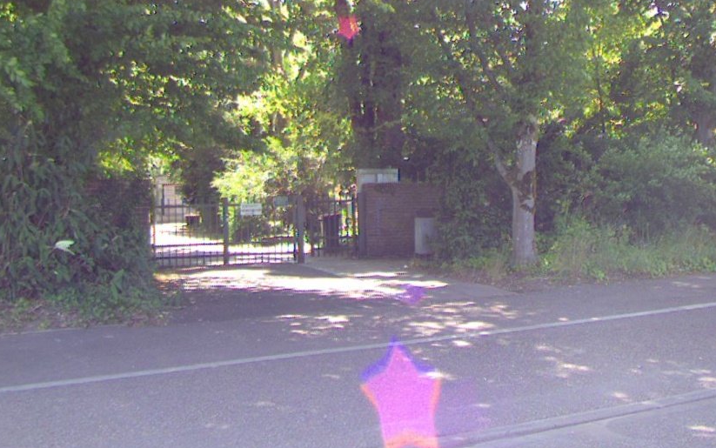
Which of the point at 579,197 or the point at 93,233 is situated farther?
the point at 579,197

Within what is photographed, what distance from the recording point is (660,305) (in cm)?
955

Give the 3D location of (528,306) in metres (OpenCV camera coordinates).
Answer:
(1.89, 0.87, 9.54)

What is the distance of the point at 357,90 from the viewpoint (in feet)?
73.4

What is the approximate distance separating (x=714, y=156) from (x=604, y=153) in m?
1.78

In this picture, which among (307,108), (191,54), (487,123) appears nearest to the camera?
(191,54)

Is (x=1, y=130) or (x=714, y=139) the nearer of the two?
(x=1, y=130)

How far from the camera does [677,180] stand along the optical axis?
43.3 feet

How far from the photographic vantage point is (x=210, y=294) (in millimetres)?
10621

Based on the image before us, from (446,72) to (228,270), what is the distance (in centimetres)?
444

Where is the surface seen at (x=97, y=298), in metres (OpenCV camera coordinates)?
(-2.71, 0.74, 9.08)

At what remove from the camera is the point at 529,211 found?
1479cm

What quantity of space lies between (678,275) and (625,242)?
1406 mm

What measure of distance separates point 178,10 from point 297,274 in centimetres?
488

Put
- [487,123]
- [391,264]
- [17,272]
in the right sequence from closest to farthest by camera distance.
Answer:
[17,272]
[487,123]
[391,264]

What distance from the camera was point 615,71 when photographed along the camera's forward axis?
2047 centimetres

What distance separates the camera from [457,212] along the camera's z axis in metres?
14.0

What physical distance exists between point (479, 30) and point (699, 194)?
4.68 m

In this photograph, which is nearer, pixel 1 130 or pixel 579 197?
pixel 1 130

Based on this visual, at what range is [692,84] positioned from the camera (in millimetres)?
13789

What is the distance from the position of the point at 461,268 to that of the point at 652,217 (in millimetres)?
3696

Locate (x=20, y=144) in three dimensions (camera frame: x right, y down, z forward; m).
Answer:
(-3.64, -0.82, 9.29)

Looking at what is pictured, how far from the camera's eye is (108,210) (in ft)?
39.6
